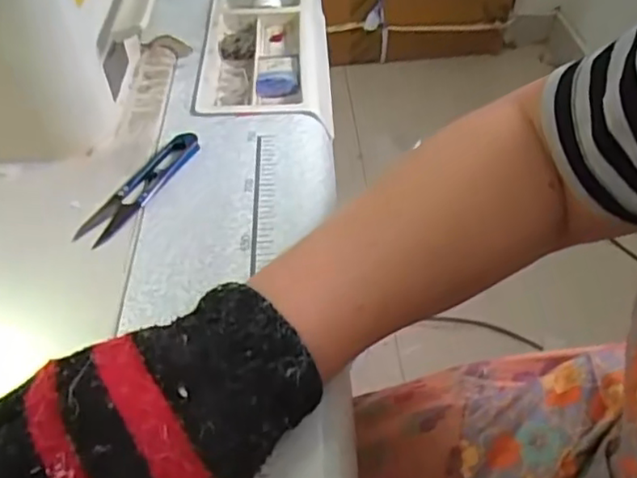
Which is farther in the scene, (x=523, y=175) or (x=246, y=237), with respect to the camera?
(x=246, y=237)

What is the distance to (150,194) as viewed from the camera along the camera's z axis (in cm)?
39.7

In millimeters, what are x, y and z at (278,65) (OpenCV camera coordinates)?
(-32, -139, 518)

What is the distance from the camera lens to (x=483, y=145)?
0.34 m

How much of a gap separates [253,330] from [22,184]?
0.762 ft

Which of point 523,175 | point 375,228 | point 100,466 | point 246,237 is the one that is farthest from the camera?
point 246,237

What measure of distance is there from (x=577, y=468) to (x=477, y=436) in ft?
0.21

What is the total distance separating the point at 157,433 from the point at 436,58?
175.7 centimetres

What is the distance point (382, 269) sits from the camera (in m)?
0.31

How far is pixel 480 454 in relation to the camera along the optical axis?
420mm

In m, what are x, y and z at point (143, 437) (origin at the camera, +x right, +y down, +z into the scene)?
(-0.063, 0.072, 0.231)

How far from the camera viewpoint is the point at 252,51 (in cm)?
52.9

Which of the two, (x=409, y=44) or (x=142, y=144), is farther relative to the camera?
(x=409, y=44)

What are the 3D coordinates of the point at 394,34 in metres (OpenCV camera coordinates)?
(0.209, -0.559, 1.758)

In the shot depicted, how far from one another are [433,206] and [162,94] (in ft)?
0.82

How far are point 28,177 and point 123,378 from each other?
0.22m

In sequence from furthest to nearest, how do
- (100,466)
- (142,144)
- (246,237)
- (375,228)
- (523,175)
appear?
(142,144)
(246,237)
(523,175)
(375,228)
(100,466)

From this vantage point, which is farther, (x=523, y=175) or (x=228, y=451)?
(x=523, y=175)

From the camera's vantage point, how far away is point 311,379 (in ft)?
0.88

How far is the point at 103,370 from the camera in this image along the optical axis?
9.77 inches

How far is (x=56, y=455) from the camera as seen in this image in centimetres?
22.5

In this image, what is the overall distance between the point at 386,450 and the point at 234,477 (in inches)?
8.70

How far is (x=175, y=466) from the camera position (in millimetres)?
232
